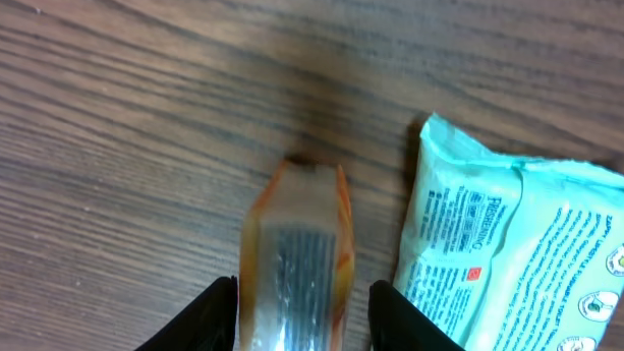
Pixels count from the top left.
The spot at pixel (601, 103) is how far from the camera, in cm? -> Around 11.9 cm.
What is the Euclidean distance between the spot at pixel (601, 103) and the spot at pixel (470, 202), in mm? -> It comes to 64 mm.
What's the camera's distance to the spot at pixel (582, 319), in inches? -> Estimated at 4.5 in.
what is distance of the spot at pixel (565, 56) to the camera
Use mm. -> The camera is 115 mm from the spot at pixel (565, 56).
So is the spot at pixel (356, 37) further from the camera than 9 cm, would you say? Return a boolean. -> True
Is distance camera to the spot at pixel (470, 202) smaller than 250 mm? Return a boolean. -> True
